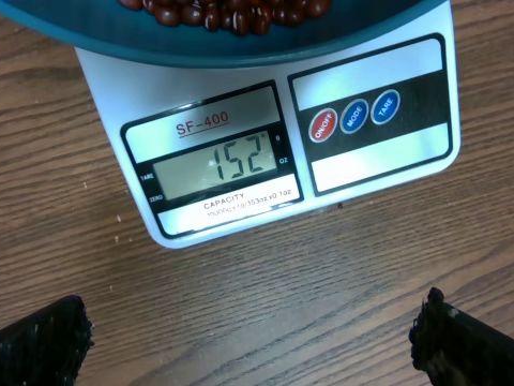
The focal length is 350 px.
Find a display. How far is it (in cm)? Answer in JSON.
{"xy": [240, 159], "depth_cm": 15.5}
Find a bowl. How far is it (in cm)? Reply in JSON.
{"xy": [133, 42], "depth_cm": 7.2}
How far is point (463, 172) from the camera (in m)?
0.182
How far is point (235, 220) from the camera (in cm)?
16.5
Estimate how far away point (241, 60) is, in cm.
6.6
